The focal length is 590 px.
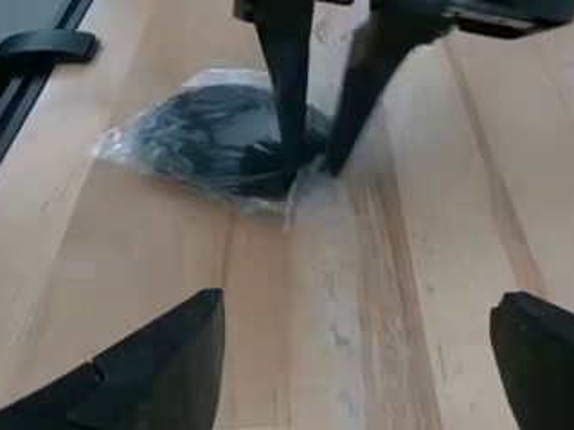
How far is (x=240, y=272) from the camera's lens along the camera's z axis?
22.2 cm

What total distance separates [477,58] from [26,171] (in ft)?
0.803

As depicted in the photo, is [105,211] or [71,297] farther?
[105,211]

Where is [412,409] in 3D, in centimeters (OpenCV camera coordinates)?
(3.9, 6.0, 18.1)

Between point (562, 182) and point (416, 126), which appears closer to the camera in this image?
point (562, 182)

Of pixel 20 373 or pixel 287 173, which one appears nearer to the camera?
pixel 20 373

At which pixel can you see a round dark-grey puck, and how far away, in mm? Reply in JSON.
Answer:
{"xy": [211, 134], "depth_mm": 266}

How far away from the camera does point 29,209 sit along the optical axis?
0.815 feet

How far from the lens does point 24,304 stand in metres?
0.213

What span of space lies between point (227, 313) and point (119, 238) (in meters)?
0.060

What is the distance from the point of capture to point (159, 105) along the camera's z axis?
0.301 meters

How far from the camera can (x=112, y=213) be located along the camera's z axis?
0.808ft

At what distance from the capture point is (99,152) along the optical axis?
27.5 centimetres

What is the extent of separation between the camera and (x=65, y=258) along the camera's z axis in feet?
0.751

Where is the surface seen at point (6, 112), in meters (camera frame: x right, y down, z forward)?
(-0.144, -0.053, 0.301)

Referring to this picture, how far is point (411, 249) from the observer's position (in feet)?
0.747

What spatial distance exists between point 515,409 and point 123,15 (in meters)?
0.350
